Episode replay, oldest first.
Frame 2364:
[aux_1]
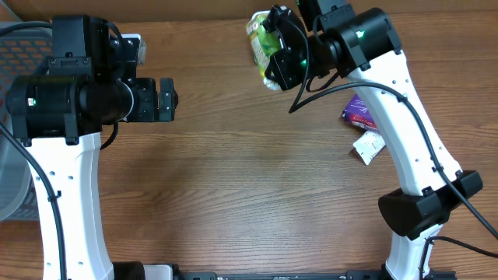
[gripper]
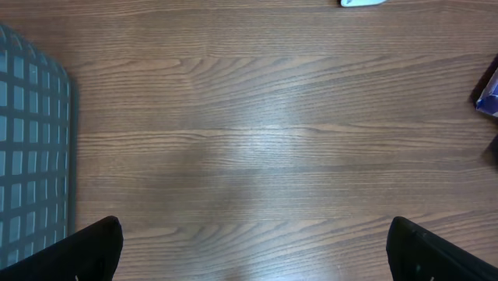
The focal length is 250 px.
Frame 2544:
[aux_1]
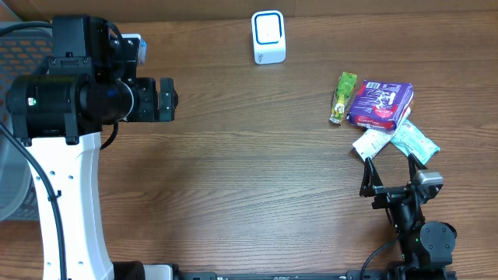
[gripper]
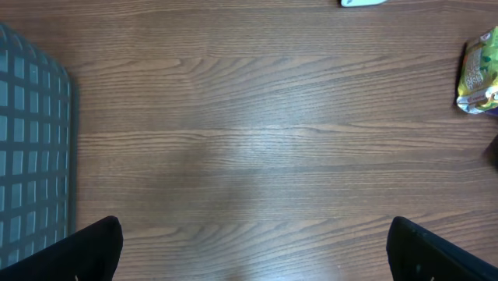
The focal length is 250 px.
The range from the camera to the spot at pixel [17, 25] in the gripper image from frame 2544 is forty-three centimetres.
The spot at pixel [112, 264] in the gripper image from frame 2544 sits nine centimetres from the camera.
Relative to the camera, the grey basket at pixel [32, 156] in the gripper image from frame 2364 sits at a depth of thirty-two centimetres.
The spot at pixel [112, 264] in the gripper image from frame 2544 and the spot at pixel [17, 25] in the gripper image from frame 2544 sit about fifty-four centimetres from each other.
